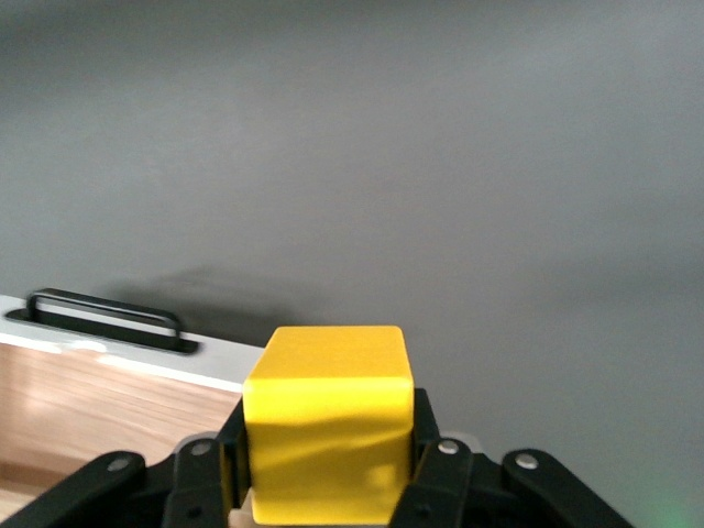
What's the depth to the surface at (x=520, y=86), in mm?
~447 millimetres
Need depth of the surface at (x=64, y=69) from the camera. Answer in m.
~0.495 metres
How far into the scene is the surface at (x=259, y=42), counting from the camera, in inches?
~18.2 inches
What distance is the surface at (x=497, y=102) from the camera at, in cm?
~45.3 centimetres
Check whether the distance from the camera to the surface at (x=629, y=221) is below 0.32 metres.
no
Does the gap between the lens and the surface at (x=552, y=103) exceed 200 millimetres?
yes
